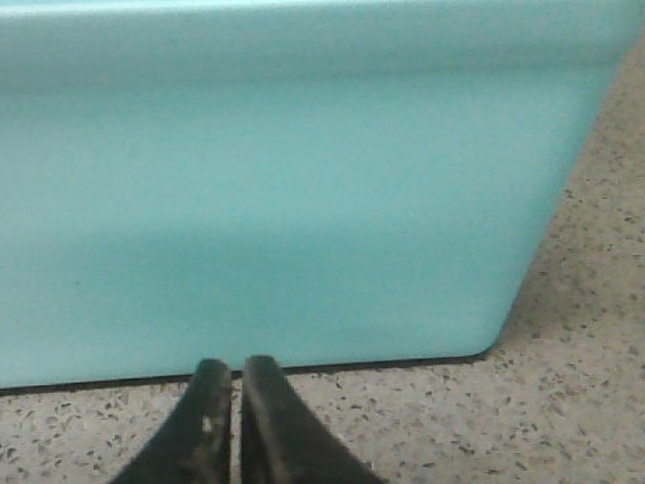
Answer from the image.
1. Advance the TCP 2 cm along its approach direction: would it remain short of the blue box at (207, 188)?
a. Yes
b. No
a
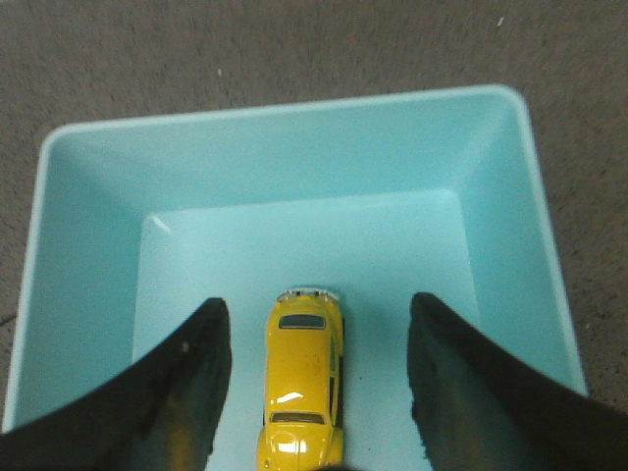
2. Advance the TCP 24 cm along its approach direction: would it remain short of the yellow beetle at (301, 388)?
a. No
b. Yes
a
